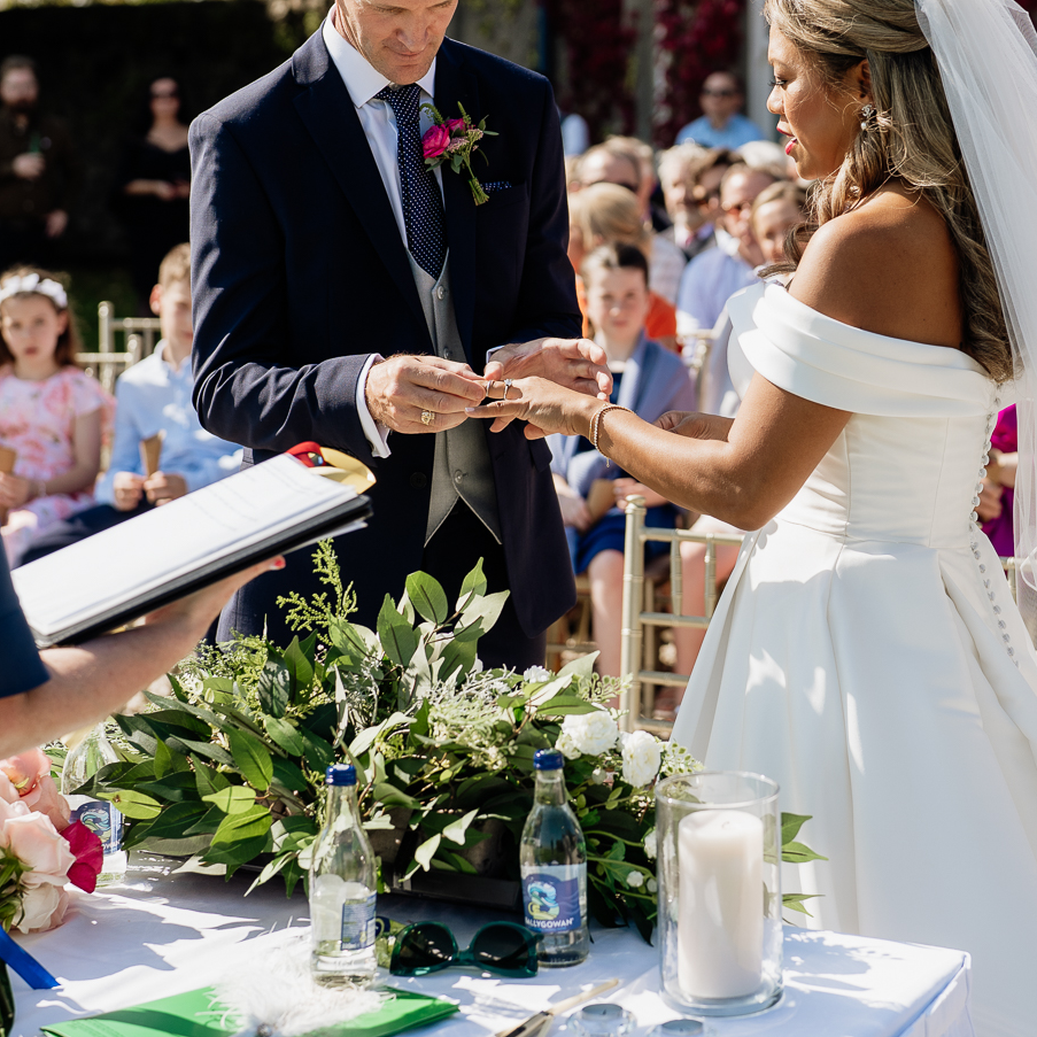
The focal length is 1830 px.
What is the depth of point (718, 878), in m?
1.996
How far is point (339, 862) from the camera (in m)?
2.086
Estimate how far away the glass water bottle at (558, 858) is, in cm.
213.7
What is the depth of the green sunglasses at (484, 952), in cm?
213.3
